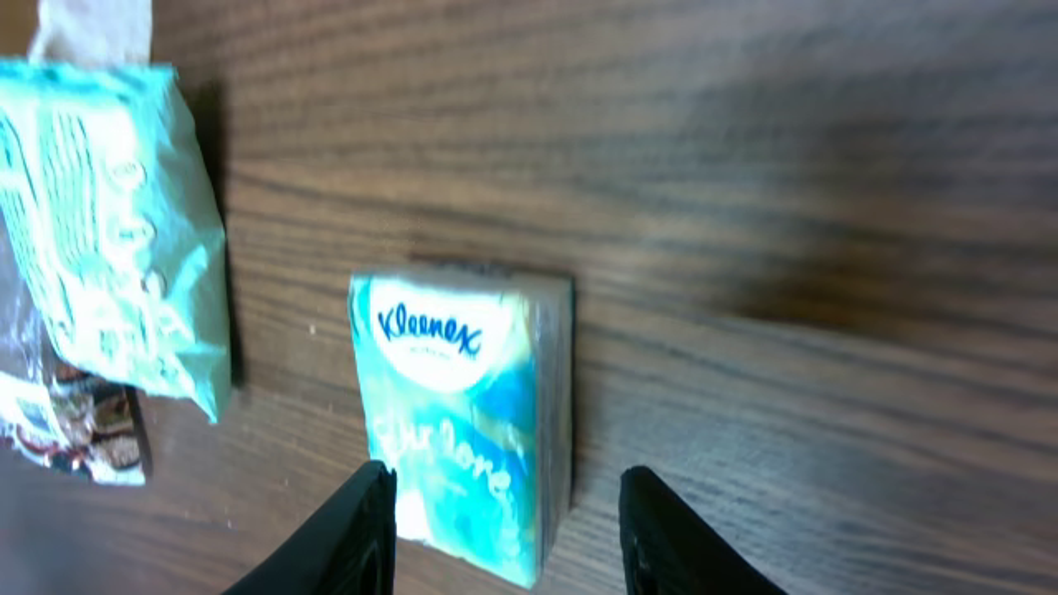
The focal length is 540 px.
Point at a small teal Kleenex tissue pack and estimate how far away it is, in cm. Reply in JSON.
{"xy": [463, 397], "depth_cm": 12.3}
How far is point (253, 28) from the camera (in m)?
0.158
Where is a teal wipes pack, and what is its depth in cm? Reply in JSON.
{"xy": [114, 232], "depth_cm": 16.1}
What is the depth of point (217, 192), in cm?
18.4
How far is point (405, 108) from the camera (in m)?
0.142
